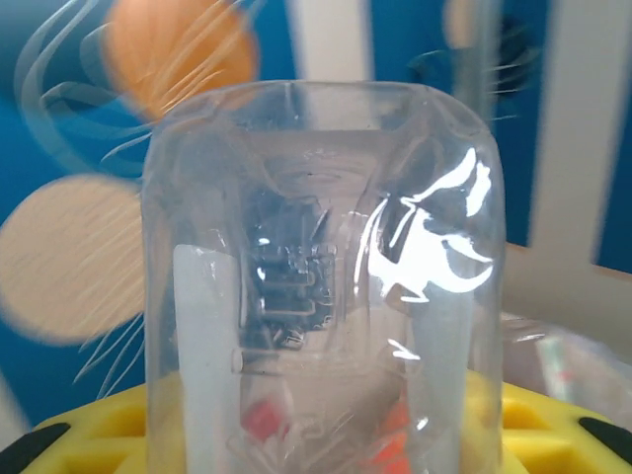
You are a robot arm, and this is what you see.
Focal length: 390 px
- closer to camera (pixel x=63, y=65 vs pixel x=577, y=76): Pixel x=63, y=65.
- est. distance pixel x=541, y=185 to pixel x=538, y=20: 281mm.
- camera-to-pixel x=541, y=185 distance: 722mm.
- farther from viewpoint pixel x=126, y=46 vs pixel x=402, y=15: Pixel x=402, y=15.
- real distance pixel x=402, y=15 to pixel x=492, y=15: 209mm.
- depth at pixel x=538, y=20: 637mm.
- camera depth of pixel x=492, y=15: 688mm.
